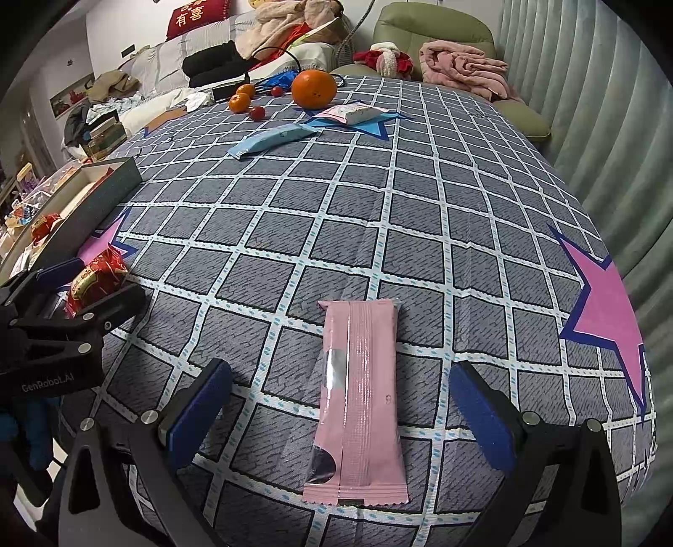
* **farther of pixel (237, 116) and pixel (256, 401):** pixel (237, 116)
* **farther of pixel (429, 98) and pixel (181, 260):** pixel (429, 98)
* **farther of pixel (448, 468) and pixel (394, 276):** pixel (394, 276)
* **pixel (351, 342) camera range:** 11.1 centimeters
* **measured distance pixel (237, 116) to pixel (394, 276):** 36.1 centimeters
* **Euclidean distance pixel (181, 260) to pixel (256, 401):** 10.6 centimeters
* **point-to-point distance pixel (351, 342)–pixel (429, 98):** 50.4 centimeters
